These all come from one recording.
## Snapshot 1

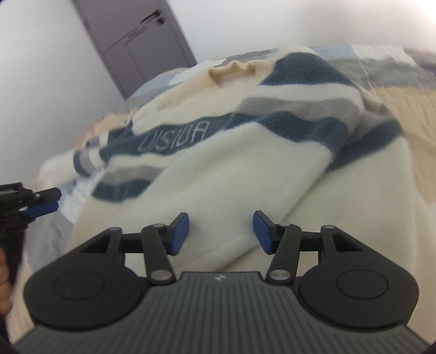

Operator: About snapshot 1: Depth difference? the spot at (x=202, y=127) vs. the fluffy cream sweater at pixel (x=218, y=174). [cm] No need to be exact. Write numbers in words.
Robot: fourteen centimetres
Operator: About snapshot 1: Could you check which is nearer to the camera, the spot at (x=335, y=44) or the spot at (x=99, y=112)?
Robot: the spot at (x=335, y=44)
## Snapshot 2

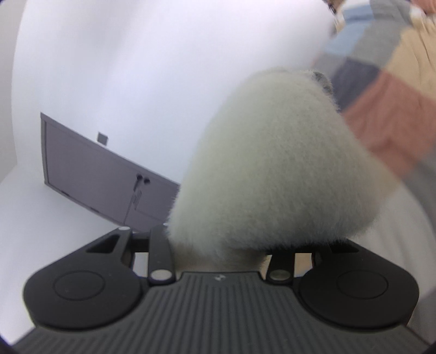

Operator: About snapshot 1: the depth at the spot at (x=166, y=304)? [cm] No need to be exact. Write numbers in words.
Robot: four centimetres
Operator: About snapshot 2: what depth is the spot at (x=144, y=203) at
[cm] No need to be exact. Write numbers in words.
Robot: one hundred seventy-two centimetres
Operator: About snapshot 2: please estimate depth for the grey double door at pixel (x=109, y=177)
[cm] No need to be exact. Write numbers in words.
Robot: one hundred fifty-five centimetres
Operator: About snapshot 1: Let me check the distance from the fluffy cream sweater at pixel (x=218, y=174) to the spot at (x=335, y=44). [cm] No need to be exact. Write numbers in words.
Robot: one hundred eight centimetres
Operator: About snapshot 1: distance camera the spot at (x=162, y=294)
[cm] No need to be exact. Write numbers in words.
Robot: five centimetres
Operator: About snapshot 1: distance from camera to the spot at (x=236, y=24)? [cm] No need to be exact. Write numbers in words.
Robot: ninety-four centimetres
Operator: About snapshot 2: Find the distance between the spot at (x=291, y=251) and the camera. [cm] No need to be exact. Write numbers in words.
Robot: seven centimetres
